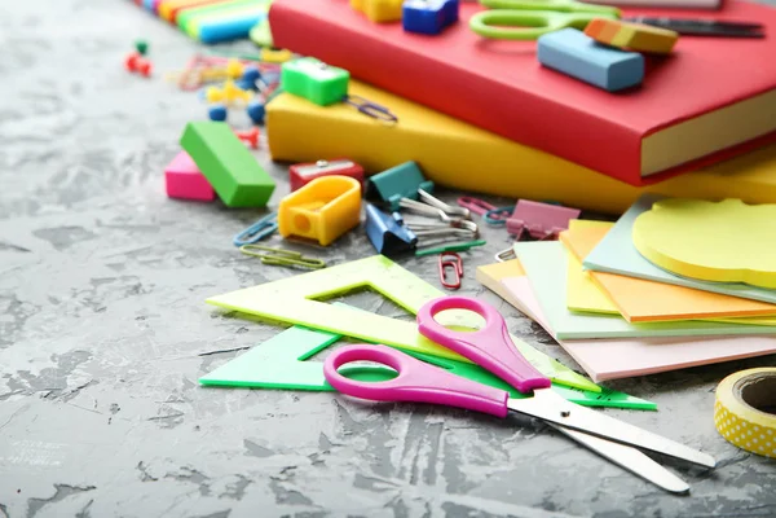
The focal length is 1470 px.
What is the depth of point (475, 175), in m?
0.548
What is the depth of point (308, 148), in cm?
57.5
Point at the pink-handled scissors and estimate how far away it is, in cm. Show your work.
Pixel: (498, 402)
Edges: (343, 347), (715, 464)
Size in the image = sqrt((715 - 343)^2 + (464 - 347)^2) = 390 px
Actual size ≈ 11.4 cm
Distance = focal length * actual size / size in the image = 1470 * 11.4 / 390 = 43.0 cm
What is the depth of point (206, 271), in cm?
50.2
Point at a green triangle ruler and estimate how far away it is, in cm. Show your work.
Pixel: (308, 374)
Edges: (199, 378), (653, 405)
Size in the image = sqrt((653 - 199)^2 + (405 - 378)^2) = 455 px
Actual size ≈ 13.8 cm
Distance = focal length * actual size / size in the image = 1470 * 13.8 / 455 = 44.6 cm
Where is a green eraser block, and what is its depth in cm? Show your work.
Pixel: (228, 165)
Edges: (189, 123), (265, 205)
Size in the image = sqrt((265 - 189)^2 + (205 - 123)^2) = 112 px
Actual size ≈ 4.1 cm
Distance = focal length * actual size / size in the image = 1470 * 4.1 / 112 = 53.8 cm
